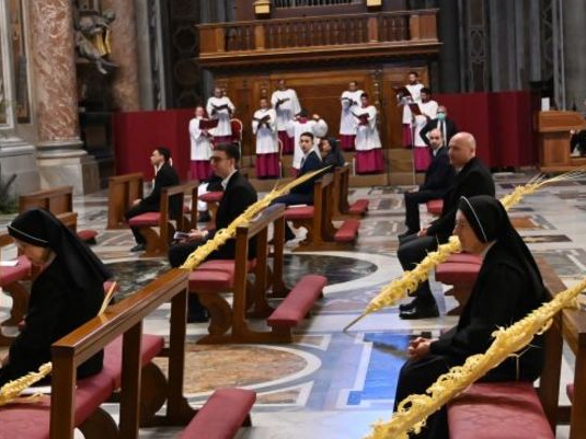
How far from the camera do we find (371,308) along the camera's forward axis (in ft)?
15.9

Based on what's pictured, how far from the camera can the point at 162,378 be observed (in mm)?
5165

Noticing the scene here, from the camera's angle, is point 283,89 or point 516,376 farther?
point 283,89

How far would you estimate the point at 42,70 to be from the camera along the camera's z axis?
62.6ft

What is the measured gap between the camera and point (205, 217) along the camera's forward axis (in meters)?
13.9

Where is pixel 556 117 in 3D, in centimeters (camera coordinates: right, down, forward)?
(458, -177, 2044)

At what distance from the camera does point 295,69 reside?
2287 centimetres

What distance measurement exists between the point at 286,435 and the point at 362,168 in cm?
1666

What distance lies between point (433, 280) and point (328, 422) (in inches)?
156

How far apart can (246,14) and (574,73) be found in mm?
7158

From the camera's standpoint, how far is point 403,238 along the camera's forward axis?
860 centimetres

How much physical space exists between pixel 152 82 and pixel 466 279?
2052cm

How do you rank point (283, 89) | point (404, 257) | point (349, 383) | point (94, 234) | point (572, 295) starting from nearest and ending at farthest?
point (572, 295)
point (349, 383)
point (404, 257)
point (94, 234)
point (283, 89)

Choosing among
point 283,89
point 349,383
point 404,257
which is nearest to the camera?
point 349,383

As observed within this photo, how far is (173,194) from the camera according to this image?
454 inches

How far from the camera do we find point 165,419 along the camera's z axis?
204 inches

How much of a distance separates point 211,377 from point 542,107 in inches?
664

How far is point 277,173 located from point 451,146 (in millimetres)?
13980

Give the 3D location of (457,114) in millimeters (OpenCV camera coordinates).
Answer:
(3282, -2110, 23434)

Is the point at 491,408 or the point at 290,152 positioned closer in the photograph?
the point at 491,408

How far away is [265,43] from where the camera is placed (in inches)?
903

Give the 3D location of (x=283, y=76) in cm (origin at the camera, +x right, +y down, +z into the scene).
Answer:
(-20, -284, 2287)

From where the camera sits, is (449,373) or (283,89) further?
(283,89)
